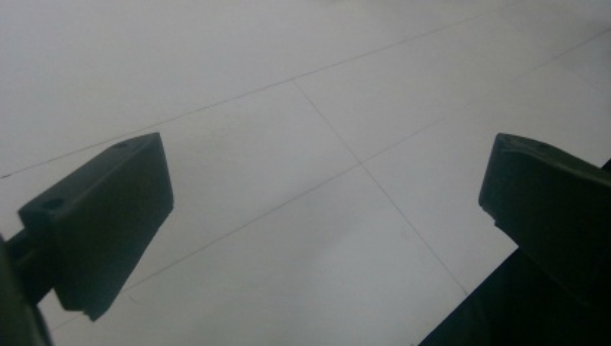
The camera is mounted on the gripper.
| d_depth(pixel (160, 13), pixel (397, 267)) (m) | 0.076 |
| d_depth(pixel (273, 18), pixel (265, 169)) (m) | 0.085 |
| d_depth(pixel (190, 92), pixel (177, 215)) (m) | 0.048 |
